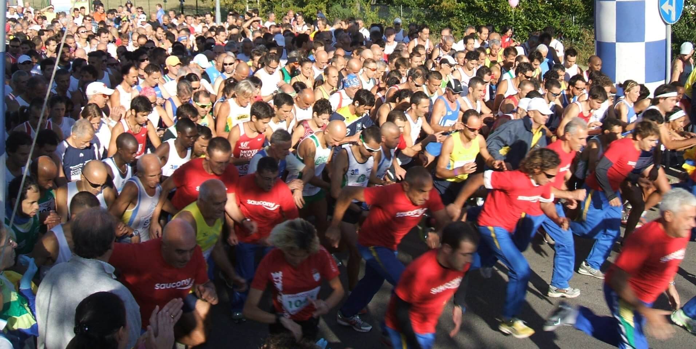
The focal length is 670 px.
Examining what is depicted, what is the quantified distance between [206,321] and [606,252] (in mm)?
3981

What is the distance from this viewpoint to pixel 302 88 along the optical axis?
29.5 ft

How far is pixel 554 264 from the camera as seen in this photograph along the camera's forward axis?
6102 mm

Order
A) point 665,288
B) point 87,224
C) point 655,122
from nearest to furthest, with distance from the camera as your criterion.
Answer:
point 87,224 < point 665,288 < point 655,122

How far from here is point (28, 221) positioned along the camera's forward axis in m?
5.06

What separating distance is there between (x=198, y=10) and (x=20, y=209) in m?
35.5

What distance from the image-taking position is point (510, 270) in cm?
539

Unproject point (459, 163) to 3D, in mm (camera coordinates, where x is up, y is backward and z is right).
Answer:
(112, -6883, 1148)

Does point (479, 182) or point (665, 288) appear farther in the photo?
point (479, 182)

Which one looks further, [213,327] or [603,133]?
[603,133]

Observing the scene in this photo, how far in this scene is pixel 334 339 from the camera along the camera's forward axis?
5469 millimetres

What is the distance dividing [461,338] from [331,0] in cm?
2211

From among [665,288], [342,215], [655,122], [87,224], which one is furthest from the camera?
[655,122]

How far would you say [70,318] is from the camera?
3455 mm

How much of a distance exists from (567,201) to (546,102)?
7.59 ft

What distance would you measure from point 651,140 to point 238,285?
397cm

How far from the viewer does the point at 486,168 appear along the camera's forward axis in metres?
7.92

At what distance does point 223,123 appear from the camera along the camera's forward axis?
7.69 meters

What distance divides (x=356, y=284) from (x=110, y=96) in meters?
4.67

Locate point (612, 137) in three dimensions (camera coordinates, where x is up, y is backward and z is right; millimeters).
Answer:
(391, -7074, 2787)

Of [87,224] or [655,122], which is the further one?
[655,122]

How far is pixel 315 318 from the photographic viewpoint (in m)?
4.42

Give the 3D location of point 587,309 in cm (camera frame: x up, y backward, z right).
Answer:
(-94, -468, 167)
